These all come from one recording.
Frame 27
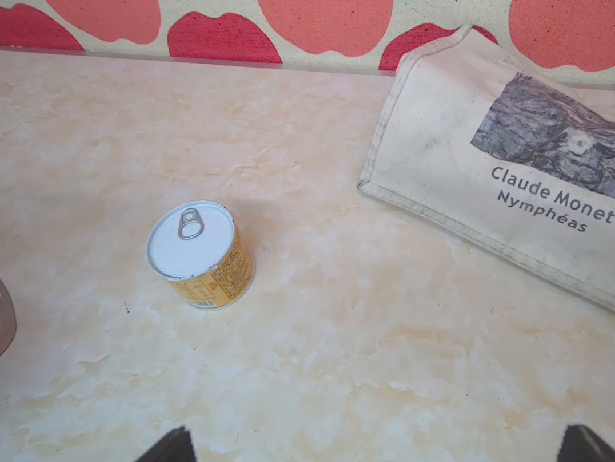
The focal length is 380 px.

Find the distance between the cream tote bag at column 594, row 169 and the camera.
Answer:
28.9 centimeters.
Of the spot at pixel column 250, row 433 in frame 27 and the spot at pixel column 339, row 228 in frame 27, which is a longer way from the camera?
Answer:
The spot at pixel column 339, row 228 in frame 27.
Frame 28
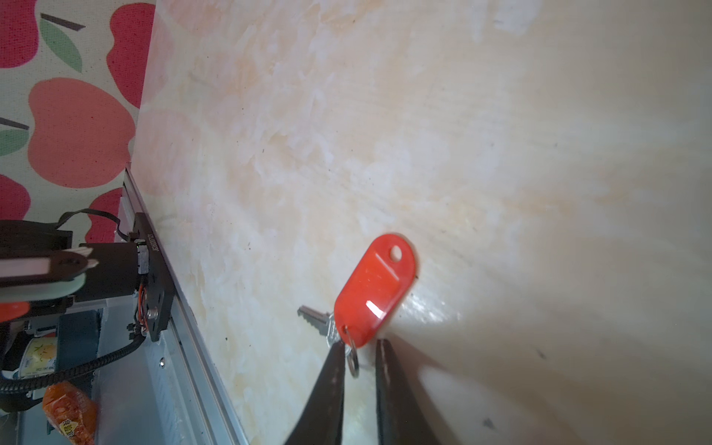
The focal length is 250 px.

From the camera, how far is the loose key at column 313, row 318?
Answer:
12.3 centimeters.
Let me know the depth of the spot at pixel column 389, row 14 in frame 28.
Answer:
10.7 centimeters.
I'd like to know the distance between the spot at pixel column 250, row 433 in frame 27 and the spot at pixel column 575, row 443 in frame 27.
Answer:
28.1 centimeters.
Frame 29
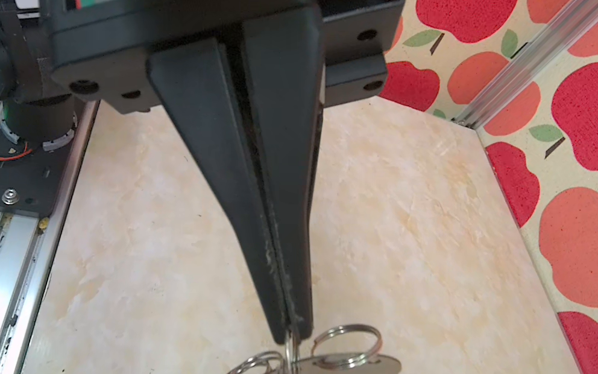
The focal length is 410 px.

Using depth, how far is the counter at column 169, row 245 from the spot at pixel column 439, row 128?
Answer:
58.5 centimeters.
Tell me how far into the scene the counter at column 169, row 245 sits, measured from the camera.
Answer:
42.6 centimeters.
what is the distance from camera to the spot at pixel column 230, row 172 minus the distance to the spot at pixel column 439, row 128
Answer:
-70.3 centimeters.
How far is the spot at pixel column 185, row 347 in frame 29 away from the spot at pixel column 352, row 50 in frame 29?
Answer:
32.7 centimeters.
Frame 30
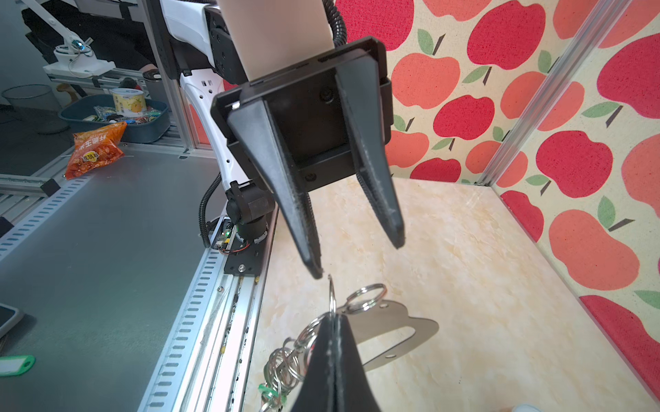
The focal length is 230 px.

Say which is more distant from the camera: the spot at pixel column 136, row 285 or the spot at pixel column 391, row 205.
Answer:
The spot at pixel column 136, row 285.
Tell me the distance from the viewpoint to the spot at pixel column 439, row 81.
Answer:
64.0 centimeters.
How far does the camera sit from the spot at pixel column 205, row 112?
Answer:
39.2 centimeters.
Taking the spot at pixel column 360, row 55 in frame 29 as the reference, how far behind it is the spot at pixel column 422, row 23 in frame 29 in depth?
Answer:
59.4 centimeters.
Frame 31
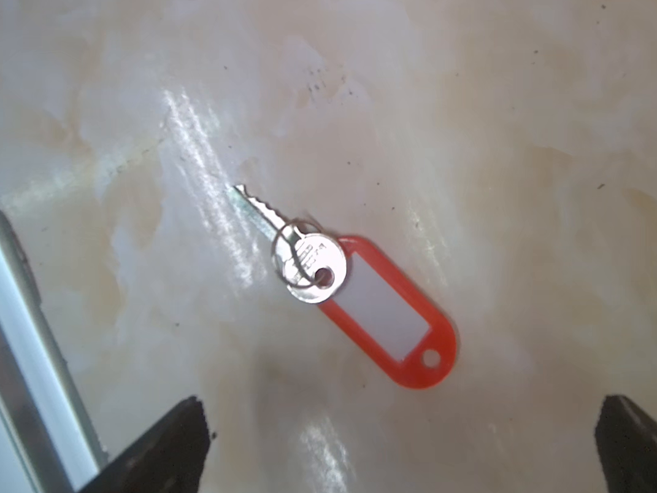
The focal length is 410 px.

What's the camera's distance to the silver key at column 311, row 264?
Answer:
12.2 centimeters.
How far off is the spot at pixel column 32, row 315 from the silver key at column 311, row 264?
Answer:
7.9 centimeters.
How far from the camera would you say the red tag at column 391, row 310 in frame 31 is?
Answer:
12.1 centimeters.
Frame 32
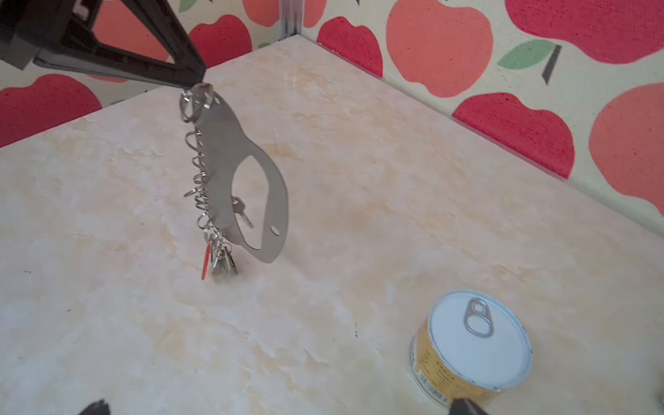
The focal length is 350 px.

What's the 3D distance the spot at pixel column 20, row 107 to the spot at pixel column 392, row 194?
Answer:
58.8 centimeters.
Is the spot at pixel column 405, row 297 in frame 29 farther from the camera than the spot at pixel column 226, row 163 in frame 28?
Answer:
Yes.
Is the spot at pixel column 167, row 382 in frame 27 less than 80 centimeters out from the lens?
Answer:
Yes.
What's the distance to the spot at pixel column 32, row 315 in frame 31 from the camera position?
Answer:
13.5 centimeters.
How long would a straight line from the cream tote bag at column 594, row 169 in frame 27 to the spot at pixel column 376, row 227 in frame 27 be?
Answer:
20.6 centimeters.
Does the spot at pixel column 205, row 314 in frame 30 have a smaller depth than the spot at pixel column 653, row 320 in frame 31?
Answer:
No.
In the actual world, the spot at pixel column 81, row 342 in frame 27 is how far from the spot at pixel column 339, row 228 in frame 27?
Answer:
25.7 centimeters.
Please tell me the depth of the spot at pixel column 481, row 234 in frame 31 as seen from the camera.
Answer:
11.4 centimeters.
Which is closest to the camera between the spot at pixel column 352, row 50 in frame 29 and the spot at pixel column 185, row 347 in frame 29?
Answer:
The spot at pixel column 352, row 50 in frame 29.
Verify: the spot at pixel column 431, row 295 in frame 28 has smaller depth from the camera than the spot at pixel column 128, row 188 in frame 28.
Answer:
Yes.
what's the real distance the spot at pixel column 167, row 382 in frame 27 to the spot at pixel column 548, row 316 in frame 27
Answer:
33.8 centimeters.
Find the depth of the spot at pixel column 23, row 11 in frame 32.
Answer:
12.1 centimeters.
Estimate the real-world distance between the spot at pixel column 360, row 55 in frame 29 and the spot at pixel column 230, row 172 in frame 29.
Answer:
7.0 centimeters.
